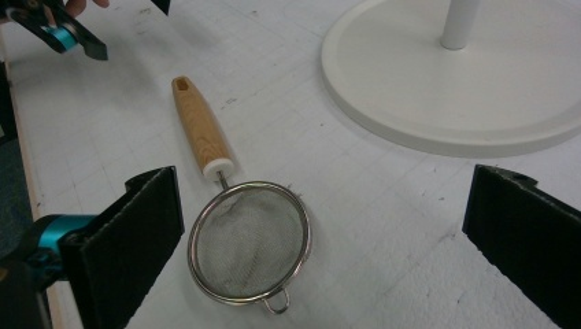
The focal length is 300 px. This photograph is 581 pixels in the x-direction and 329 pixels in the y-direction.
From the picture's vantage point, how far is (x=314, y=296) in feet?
0.493

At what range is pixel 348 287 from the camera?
150 millimetres

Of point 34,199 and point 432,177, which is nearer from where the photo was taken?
point 432,177

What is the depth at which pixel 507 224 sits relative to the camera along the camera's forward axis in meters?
0.079

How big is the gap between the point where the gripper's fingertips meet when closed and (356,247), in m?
0.069

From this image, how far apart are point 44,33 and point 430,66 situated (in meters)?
0.282

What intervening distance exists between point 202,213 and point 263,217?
3.7cm

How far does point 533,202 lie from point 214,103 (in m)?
0.228

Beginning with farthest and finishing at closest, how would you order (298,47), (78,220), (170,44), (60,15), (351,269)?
(170,44) > (298,47) > (60,15) > (351,269) > (78,220)

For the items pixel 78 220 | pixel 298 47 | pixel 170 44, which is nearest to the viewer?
pixel 78 220

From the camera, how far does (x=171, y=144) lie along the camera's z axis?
0.760 ft

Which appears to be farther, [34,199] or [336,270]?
[34,199]

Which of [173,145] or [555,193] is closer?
[555,193]

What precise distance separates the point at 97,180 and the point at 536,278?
9.98 inches

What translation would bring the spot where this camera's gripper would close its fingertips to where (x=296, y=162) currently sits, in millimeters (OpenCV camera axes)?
(-4, -8, 90)

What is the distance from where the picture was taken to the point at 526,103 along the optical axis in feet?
0.614

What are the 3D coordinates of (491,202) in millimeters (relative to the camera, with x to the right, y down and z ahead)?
(57, 11, 84)

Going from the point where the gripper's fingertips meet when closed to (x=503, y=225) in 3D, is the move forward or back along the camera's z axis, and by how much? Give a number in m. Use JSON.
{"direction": "back", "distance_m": 0.032}

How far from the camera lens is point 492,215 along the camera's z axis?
0.084m

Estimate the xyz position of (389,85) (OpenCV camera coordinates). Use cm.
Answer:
(7.3, -5.7, 21.7)

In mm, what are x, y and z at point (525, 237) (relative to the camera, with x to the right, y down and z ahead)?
(59, 18, 74)

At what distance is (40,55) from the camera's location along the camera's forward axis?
35.8 cm

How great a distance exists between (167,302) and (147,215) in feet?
0.362

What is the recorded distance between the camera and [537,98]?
0.188 meters

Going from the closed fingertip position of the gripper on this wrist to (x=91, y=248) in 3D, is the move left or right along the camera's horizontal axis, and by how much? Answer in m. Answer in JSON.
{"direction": "left", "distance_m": 0.047}

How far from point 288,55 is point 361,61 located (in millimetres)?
72

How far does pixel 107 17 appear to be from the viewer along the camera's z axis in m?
0.396
